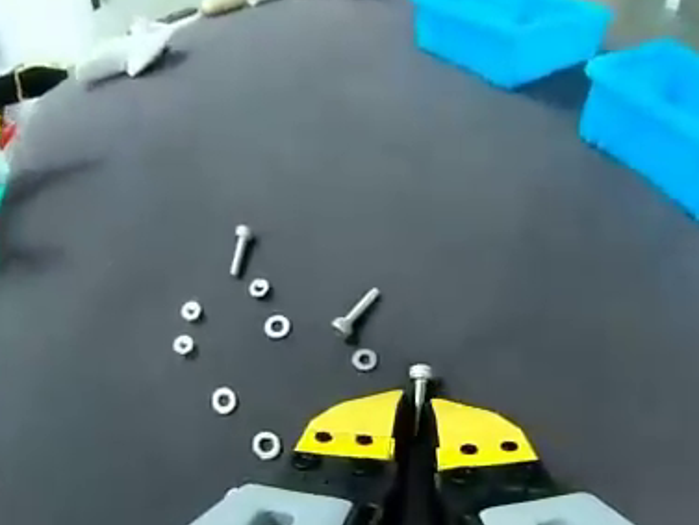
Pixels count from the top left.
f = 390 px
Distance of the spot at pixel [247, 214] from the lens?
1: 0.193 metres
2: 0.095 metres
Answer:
1
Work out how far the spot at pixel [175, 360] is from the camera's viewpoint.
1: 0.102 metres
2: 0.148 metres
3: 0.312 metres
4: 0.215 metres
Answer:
2
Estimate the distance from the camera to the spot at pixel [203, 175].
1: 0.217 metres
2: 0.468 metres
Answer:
1
